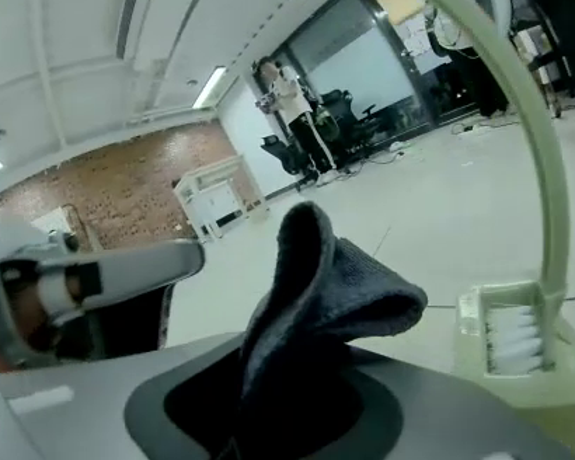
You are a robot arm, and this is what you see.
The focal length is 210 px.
farther object (pixel column 117, row 140 | pixel column 171, row 49) = pixel column 117, row 140
camera range to pixel column 111, row 170 (cm) = 298
direct distance pixel column 379, row 70–pixel column 233, row 83 (cm) = 302
distance pixel column 328, row 55 to pixel column 111, row 170 (cm) = 425
pixel column 379, row 70 distance to camera (cm) = 263
